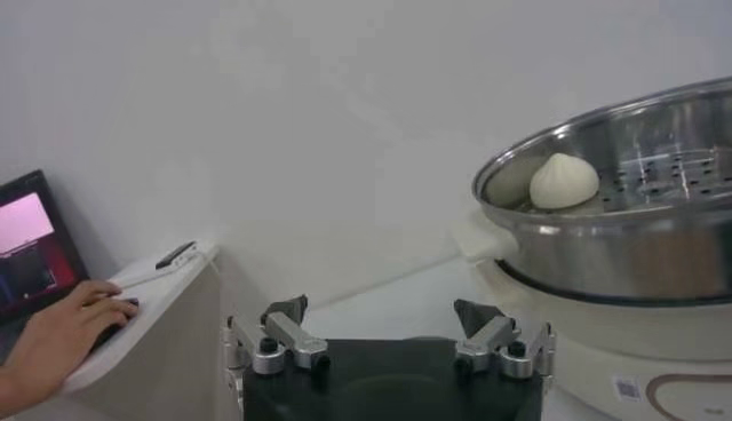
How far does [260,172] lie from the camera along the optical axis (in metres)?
0.683

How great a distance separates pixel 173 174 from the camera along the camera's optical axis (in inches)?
27.11

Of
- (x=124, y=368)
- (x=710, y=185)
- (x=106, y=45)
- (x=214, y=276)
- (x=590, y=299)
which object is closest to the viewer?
(x=590, y=299)

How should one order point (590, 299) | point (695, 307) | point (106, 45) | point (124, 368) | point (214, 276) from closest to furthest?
point (695, 307)
point (590, 299)
point (106, 45)
point (214, 276)
point (124, 368)

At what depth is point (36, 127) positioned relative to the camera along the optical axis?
668mm

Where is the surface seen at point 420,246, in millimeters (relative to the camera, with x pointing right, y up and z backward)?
(100, -65, -716)

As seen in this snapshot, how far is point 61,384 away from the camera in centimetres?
39.0

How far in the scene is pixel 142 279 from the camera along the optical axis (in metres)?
0.641

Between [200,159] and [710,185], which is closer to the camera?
[710,185]

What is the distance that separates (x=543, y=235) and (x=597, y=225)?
0.138 ft

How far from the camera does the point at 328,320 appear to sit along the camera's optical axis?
2.286ft

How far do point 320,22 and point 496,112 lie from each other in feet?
1.074

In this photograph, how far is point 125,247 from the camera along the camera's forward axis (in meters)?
0.736

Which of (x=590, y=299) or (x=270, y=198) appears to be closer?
(x=590, y=299)

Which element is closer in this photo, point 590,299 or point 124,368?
point 590,299

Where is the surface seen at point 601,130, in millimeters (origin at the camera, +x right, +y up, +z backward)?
(275, 95, -440)

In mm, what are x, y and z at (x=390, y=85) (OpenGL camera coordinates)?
(38, 212, -631)

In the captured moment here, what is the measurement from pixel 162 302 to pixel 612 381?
0.545 metres

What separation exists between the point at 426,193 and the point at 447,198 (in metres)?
0.041

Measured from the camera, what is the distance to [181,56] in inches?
24.65

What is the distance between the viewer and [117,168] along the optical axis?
2.258 feet

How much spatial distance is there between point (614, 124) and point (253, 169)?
21.83 inches

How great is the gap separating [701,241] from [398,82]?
0.489 m
